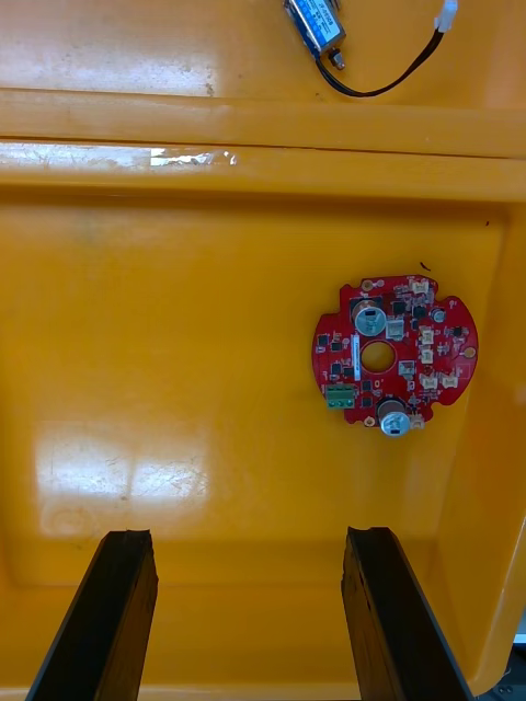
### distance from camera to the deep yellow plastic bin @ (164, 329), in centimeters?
24.4 cm

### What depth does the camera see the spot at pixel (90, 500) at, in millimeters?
282 mm

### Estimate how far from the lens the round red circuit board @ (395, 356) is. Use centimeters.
24.3 cm

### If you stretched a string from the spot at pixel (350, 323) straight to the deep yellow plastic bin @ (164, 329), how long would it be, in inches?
4.1 in

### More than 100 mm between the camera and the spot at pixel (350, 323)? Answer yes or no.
yes

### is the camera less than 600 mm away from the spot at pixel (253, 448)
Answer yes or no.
yes

